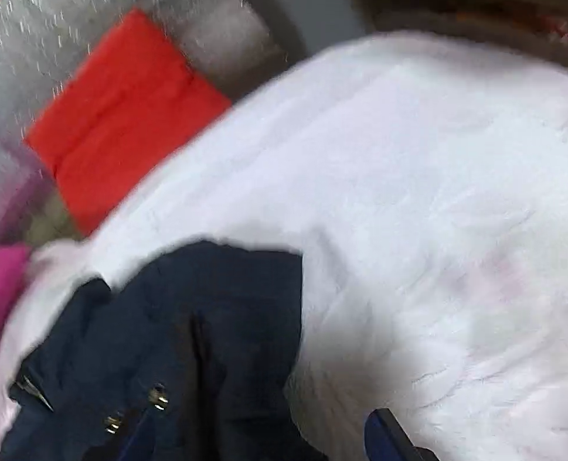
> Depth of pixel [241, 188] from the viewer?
0.345 m
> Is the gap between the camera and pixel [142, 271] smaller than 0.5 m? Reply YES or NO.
YES
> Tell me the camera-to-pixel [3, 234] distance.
0.806 m
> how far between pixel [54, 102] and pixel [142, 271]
0.671 m
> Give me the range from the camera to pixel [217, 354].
0.161 m
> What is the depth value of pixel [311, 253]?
0.241 m
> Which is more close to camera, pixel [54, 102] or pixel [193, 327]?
pixel [193, 327]
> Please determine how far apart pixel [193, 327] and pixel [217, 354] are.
0.022 m
